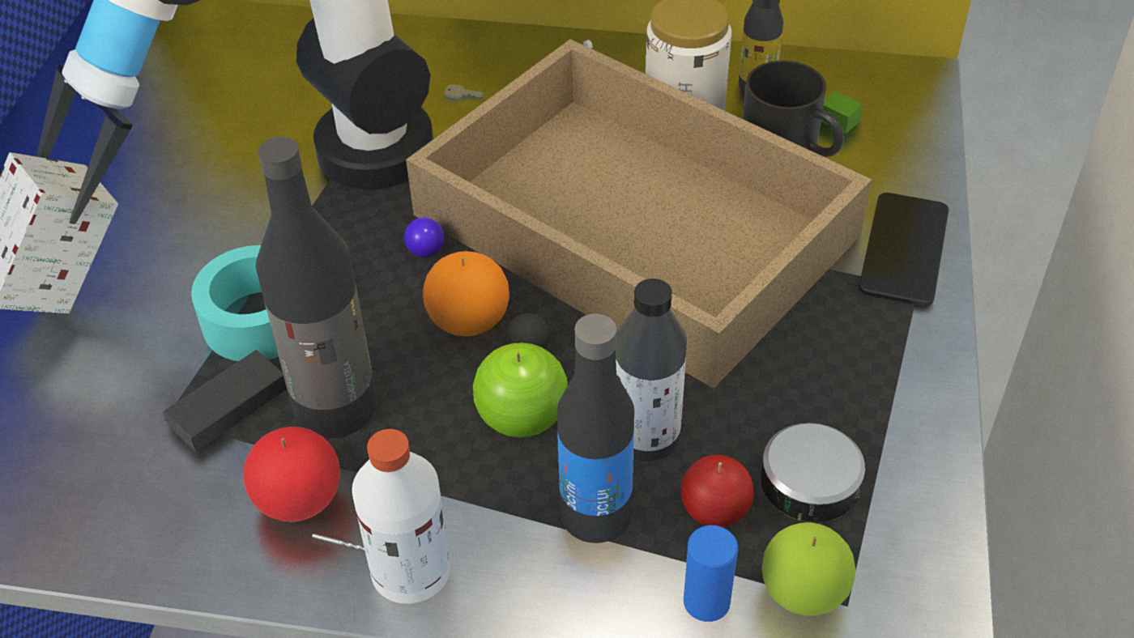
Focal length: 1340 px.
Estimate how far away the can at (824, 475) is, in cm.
109.0
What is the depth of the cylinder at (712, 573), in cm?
103.3
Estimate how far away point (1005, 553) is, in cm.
186.1
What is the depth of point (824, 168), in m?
1.324
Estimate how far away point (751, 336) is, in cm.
124.4
